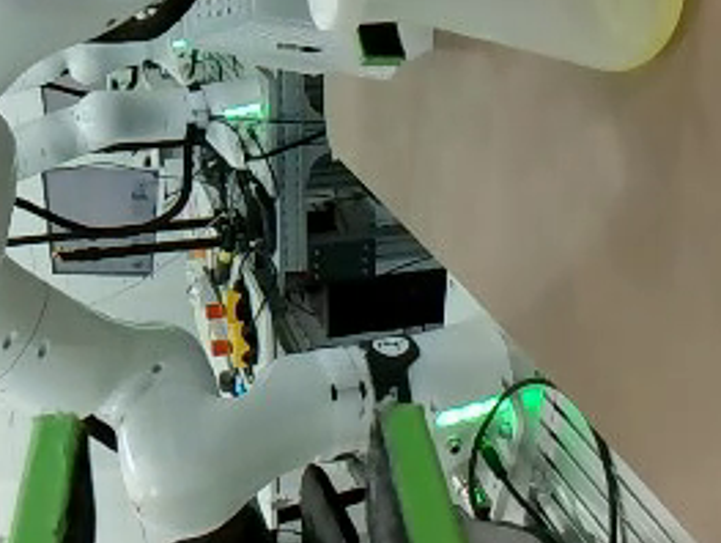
Find the depth of the spot at pixel 248,300. In m, please. Reply in plain English.
The spot at pixel 248,300 sits 2.147 m from the camera.
Find the depth of the spot at pixel 470,412. In m, please. Reply in plain English.
The spot at pixel 470,412 sits 0.962 m from the camera.
Find the depth of the spot at pixel 648,163. In m, please. Reply in plain English.
The spot at pixel 648,163 sits 0.504 m from the camera.
